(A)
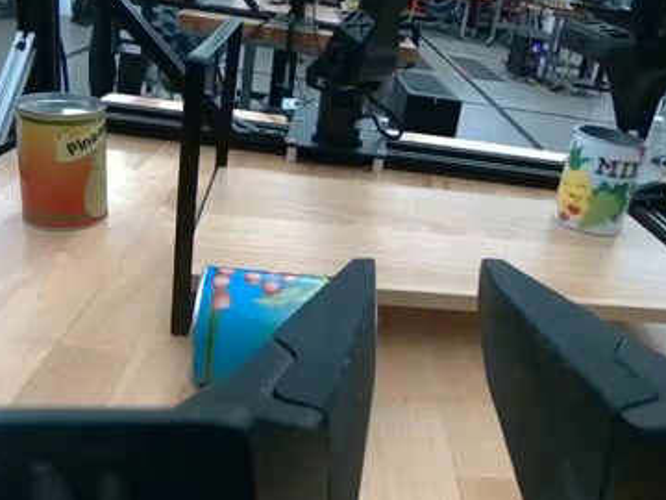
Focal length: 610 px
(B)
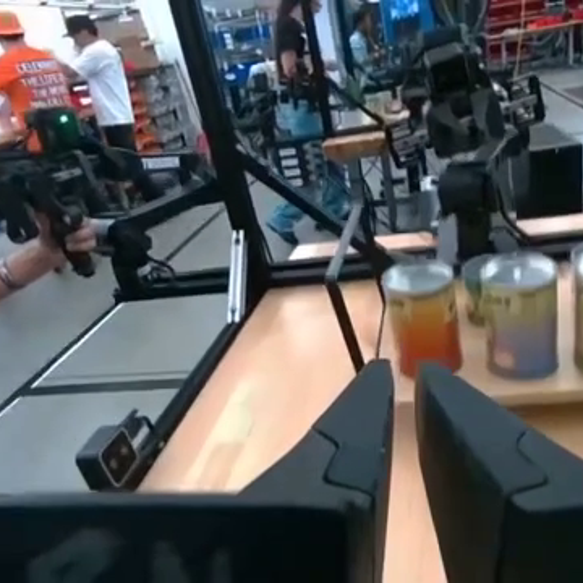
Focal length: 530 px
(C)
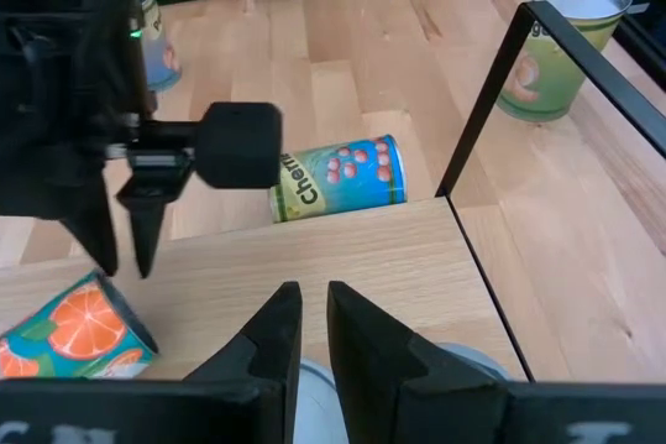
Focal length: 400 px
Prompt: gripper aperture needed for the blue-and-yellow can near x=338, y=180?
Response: about 5.2 cm

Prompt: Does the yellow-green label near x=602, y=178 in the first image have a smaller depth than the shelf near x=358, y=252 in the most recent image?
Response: no

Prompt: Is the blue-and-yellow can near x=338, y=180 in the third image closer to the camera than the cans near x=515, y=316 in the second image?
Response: yes

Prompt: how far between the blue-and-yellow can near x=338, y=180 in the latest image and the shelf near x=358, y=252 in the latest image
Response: about 5.5 cm

